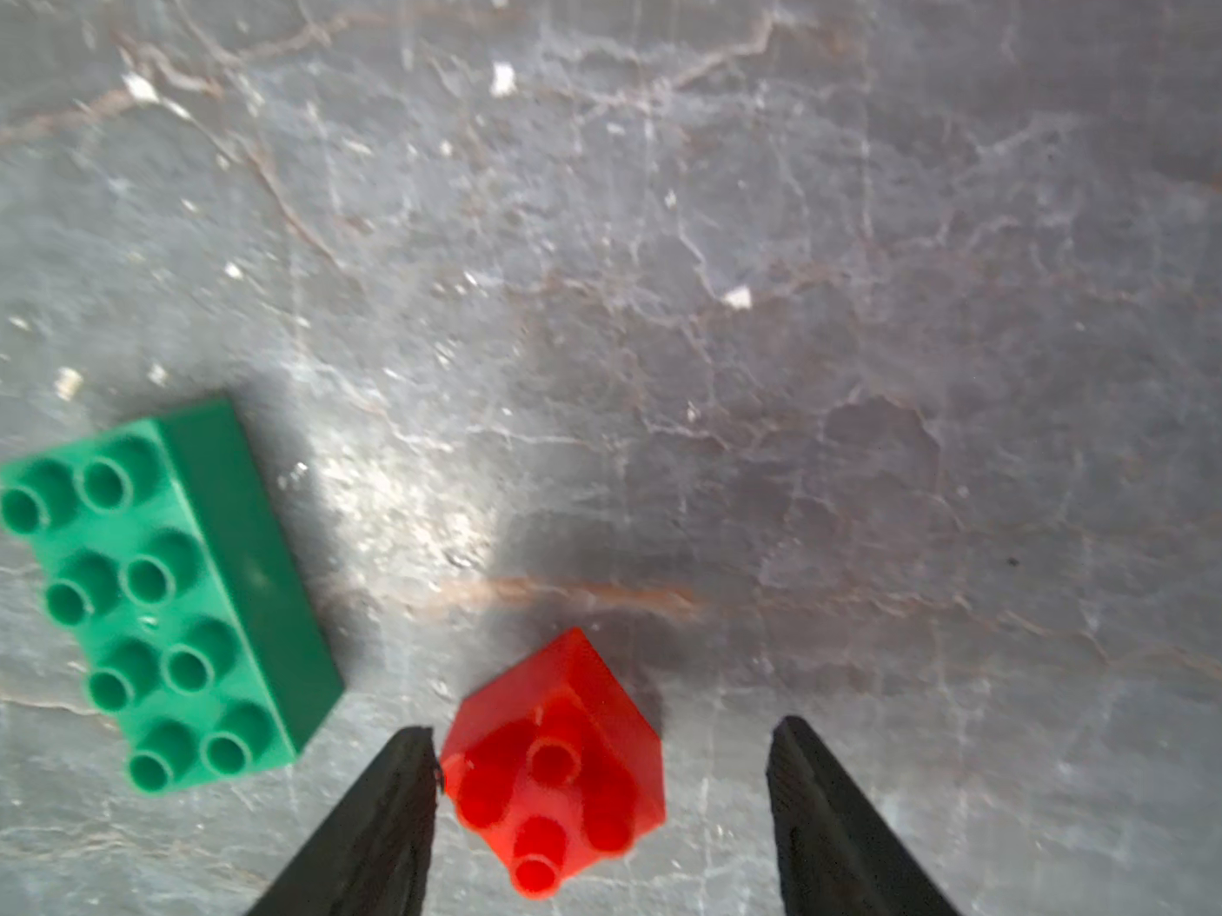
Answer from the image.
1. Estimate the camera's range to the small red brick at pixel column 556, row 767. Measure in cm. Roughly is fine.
Estimated at 10 cm.
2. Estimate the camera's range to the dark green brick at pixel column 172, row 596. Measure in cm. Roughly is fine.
Estimated at 10 cm.
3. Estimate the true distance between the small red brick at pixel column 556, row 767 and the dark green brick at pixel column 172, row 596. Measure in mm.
~70 mm
